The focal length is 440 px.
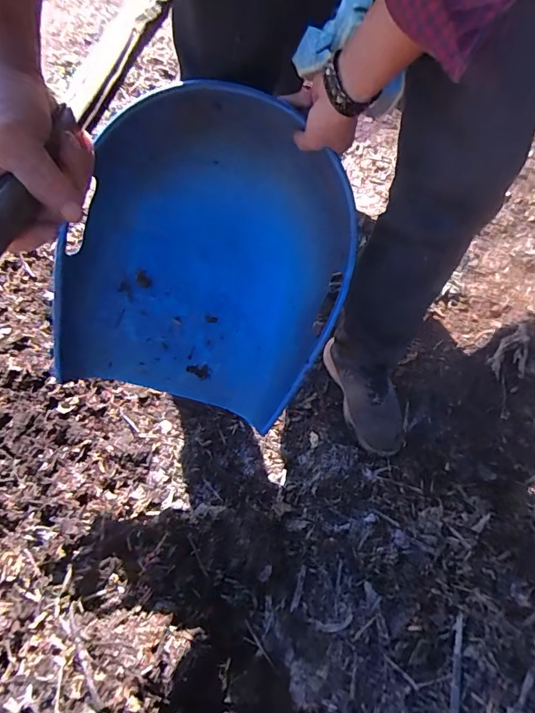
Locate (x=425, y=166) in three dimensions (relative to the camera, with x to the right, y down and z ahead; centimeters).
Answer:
(17.5, -21.1, 48.4)

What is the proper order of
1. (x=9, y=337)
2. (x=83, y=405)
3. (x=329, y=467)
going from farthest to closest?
(x=9, y=337)
(x=83, y=405)
(x=329, y=467)

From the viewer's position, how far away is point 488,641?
18.75 inches

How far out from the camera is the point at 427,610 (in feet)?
1.69

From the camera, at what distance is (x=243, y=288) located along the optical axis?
2.267 ft

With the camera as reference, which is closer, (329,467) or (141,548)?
(141,548)

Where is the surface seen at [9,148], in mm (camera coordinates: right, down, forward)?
(-167, -134, 281)

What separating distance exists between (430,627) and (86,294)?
0.59 m

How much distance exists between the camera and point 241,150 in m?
0.62

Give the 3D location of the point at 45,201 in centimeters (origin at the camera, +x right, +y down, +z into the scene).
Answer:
(-15.4, -10.8, 30.2)

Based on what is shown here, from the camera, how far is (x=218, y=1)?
0.47 m

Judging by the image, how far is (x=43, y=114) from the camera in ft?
1.01

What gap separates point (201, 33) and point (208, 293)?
328 millimetres

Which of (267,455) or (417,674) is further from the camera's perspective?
(267,455)

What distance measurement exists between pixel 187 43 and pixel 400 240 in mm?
343

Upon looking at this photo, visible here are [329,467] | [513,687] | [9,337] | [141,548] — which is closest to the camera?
[513,687]

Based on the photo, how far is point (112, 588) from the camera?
1.850 ft

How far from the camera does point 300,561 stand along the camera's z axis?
0.60 metres

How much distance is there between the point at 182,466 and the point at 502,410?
0.57 m

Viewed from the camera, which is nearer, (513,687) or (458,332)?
(513,687)

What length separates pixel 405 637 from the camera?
488 millimetres

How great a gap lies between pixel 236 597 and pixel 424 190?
0.56 m

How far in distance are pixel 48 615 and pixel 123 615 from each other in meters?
0.12
